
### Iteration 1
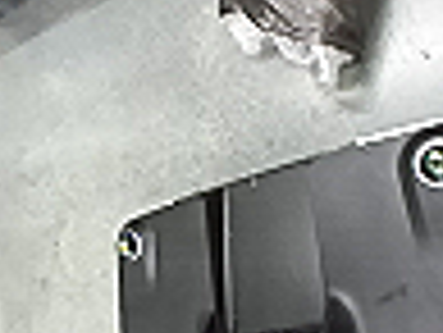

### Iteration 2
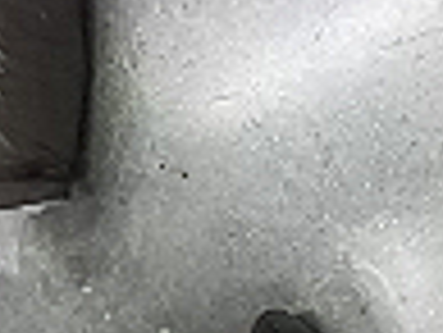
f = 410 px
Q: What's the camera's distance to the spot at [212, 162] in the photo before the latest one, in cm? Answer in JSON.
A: {"estimate_cm": 103.7}
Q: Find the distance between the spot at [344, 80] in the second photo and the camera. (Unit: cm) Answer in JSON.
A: {"estimate_cm": 34.4}
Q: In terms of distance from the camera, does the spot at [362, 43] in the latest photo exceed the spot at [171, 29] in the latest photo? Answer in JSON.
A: {"estimate": false}
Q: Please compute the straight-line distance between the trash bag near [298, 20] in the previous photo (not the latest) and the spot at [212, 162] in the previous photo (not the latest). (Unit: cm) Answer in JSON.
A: {"estimate_cm": 43.0}
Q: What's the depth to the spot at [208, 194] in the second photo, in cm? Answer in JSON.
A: {"estimate_cm": 41.5}
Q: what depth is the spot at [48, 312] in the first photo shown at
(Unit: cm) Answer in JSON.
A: {"estimate_cm": 146.1}
